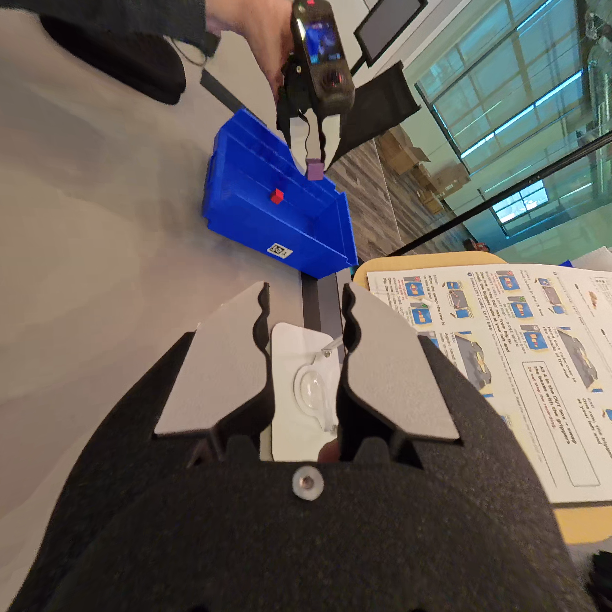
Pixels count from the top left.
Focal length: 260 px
Checking the point at [419, 364] against the point at [76, 427], the farther from the camera turns out to be the point at [76, 427].
The camera is separated from the point at [215, 422] by 63 millimeters.
The camera sees the point at [535, 226] at a depth of 4656 millimeters.
By my estimate, the point at [348, 23] is 3605 millimeters from the camera.
The distance from the camera to the point at [150, 205] is 376 millimeters.
